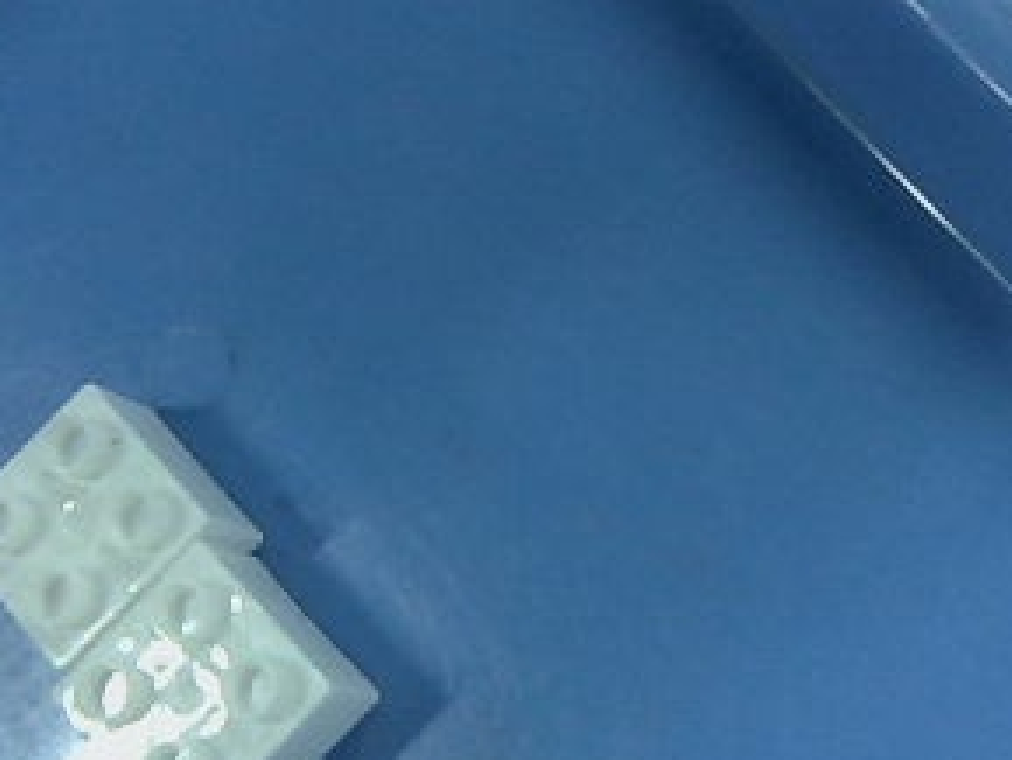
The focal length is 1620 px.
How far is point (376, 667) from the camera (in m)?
0.249
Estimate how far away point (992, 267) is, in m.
0.245
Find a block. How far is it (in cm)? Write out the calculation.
Pixel: (78, 520)
Opposite edges: (8, 608), (183, 452)
Apparent span = √((183 − 8)² + (608 − 452)²) = 234 px
True span ≈ 3.4 cm
Distance = focal length × true span / apparent span = 1620 × 3.4 / 234 = 23.5 cm
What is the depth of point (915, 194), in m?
0.251
